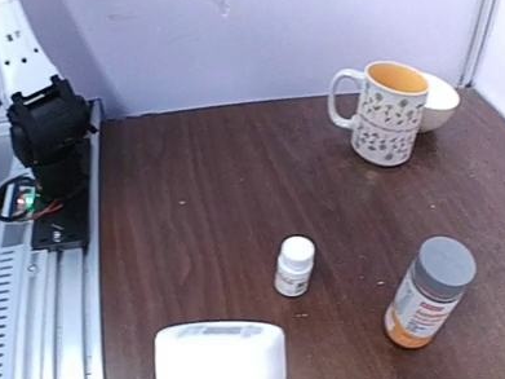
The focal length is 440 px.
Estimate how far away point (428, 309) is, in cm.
33.3
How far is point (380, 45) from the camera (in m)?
0.715
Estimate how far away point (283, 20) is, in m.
0.652
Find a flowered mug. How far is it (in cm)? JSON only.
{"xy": [385, 123], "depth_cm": 51.6}
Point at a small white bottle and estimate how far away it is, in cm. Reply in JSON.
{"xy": [296, 254], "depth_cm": 39.5}
